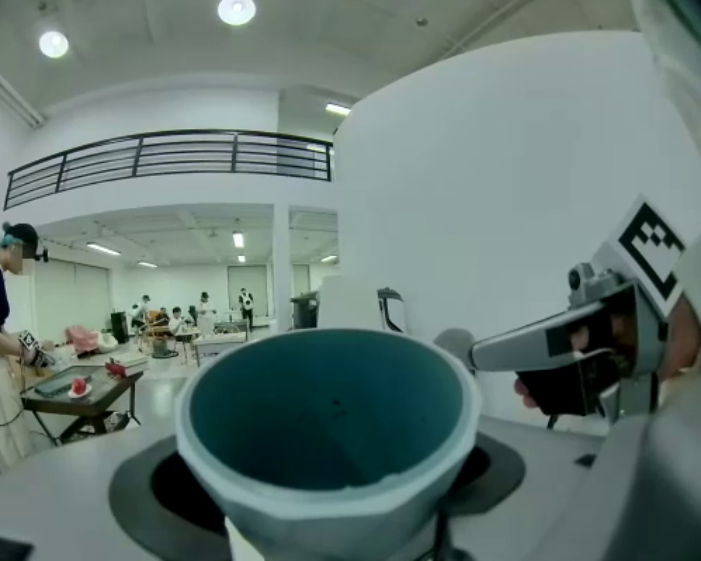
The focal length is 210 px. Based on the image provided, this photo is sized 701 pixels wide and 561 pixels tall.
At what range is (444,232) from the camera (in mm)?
1598

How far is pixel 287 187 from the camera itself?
293.0 centimetres

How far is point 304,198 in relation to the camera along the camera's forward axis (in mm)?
3023

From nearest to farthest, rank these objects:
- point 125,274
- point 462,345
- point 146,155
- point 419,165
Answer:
1. point 462,345
2. point 419,165
3. point 146,155
4. point 125,274

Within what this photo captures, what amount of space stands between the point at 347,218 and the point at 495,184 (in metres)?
1.985

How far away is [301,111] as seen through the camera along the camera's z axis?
4.629 meters

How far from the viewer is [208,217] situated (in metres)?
3.196

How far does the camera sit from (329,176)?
3.348 metres

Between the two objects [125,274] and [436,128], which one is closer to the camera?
[436,128]

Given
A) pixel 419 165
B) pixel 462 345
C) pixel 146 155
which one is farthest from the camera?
pixel 146 155

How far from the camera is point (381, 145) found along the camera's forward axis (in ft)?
7.293

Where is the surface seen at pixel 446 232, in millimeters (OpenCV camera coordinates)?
(731, -372, 1587)

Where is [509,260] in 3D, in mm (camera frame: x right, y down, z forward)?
(971, -138, 1177)

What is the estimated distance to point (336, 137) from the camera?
10.444 feet

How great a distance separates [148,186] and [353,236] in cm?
296.1

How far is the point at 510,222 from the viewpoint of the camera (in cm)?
116.4

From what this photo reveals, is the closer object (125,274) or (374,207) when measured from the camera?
(374,207)

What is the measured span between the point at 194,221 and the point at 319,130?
393.4 centimetres

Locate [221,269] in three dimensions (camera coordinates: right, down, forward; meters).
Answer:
(-3.997, -0.427, 5.918)

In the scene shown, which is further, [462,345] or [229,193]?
[229,193]

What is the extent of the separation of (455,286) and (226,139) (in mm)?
3654

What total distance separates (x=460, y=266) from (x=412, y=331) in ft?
2.339

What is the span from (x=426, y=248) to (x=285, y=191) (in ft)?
7.160
